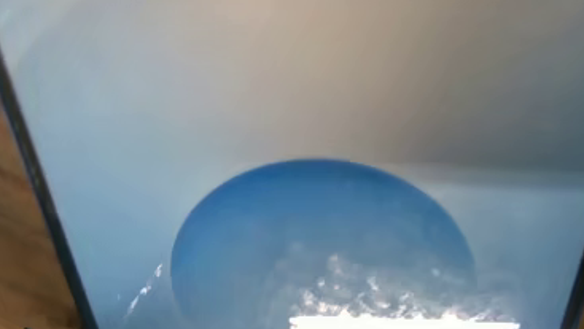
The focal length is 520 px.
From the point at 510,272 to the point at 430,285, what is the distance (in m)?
0.012

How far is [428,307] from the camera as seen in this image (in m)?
0.075

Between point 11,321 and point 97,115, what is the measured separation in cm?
5.6

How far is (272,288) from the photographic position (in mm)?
77

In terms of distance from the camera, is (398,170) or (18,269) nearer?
(398,170)

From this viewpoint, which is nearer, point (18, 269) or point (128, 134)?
point (128, 134)

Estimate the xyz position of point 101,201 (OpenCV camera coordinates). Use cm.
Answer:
(-2.6, 0.5, 7.4)

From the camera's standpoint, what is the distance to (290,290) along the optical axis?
7.7 centimetres

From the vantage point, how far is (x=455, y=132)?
0.202ft

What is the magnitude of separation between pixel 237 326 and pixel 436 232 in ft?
0.115

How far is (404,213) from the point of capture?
0.068m

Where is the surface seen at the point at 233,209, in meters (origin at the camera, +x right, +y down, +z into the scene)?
(-0.008, 0.006, 0.071)

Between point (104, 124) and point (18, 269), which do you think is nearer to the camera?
point (104, 124)

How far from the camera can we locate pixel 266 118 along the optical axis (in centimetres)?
6.4

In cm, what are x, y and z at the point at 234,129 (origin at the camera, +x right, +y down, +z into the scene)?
(-0.7, -0.4, 6.6)

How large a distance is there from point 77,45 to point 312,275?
0.042 meters

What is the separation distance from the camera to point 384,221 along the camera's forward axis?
0.226 ft

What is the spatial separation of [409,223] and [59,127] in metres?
0.047

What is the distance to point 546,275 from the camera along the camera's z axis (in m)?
0.070

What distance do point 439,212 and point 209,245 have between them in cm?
3.3

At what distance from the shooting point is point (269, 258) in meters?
0.075
